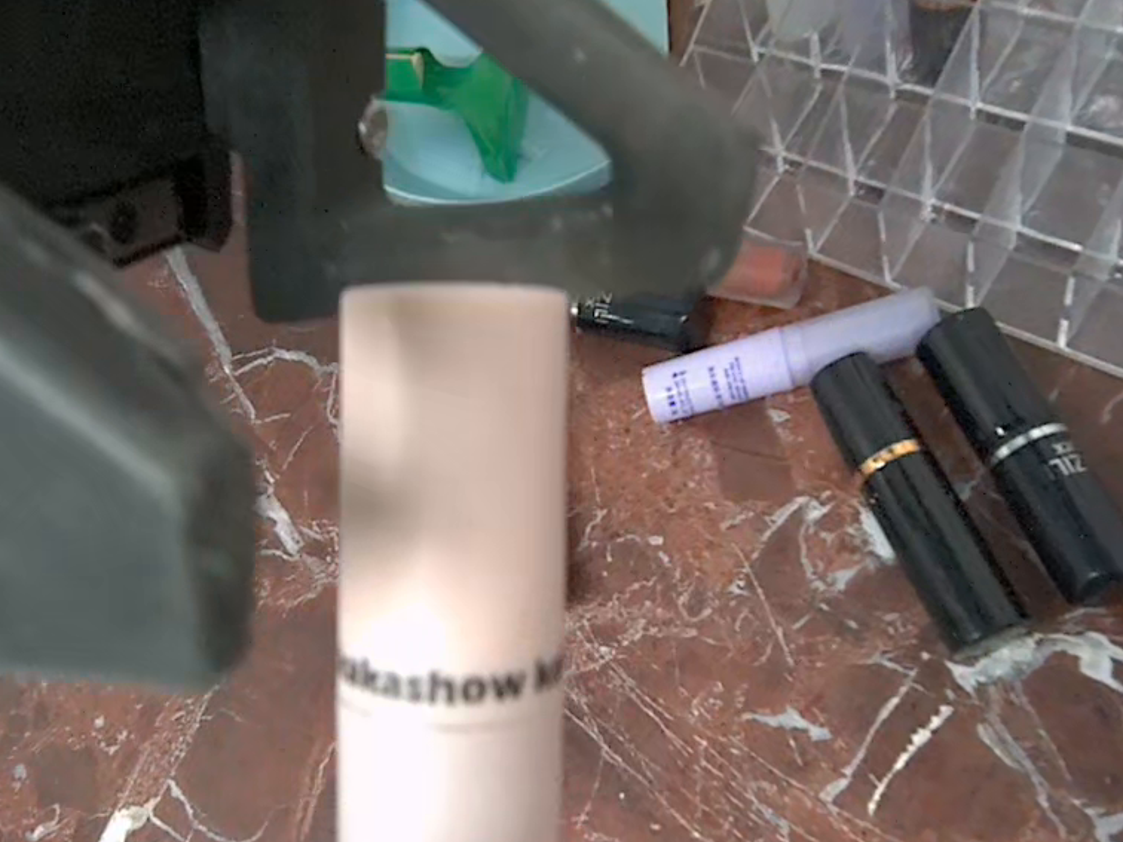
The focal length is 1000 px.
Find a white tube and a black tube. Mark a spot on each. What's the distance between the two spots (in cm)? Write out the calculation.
White tube: at (455, 354), depth: about 7.4 cm
Black tube: at (1088, 547), depth: about 23.3 cm
Gap across the image: about 15.2 cm
Depth gap = 23.3 - 7.4 = 15.9 cm
Distance = sqrt(gap across the image^2 + depth gap^2) = sqrt(15.2^2 + 15.9^2) = 22.0 cm
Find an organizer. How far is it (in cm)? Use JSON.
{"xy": [949, 107], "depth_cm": 28.8}
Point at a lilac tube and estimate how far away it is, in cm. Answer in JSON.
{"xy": [771, 361], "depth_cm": 28.7}
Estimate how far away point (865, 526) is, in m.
0.274
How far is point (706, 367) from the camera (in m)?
0.293
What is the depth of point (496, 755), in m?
0.076
